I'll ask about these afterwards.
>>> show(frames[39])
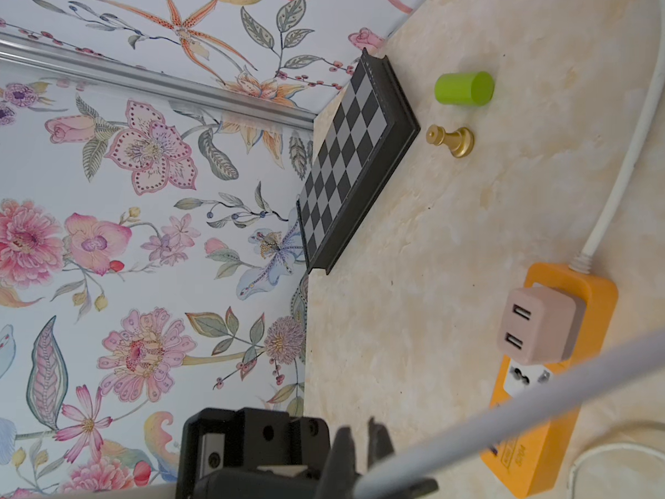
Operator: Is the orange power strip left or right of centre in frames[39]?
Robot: right
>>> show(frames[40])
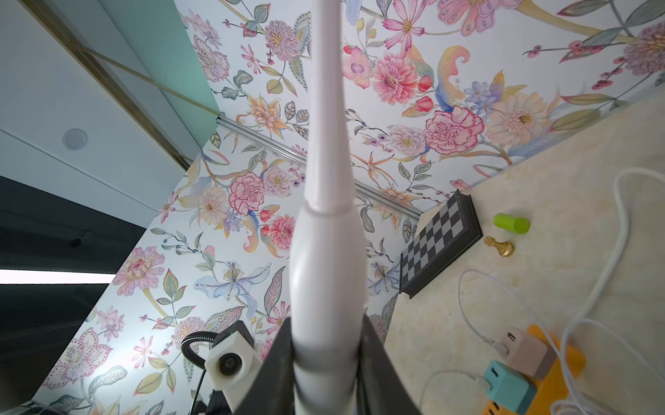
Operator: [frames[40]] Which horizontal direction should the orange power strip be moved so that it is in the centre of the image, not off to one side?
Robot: left
